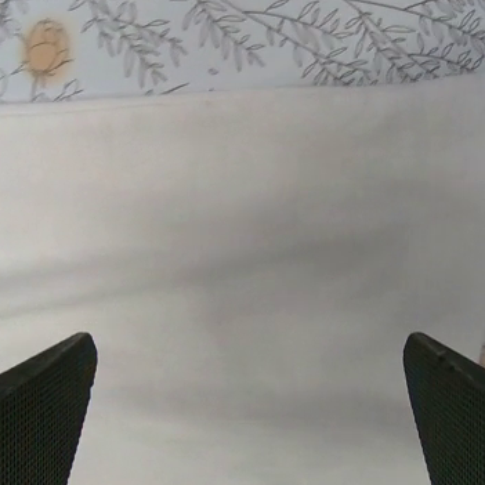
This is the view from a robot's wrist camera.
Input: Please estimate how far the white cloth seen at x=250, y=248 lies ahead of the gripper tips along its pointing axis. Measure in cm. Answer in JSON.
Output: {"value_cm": 5.9}
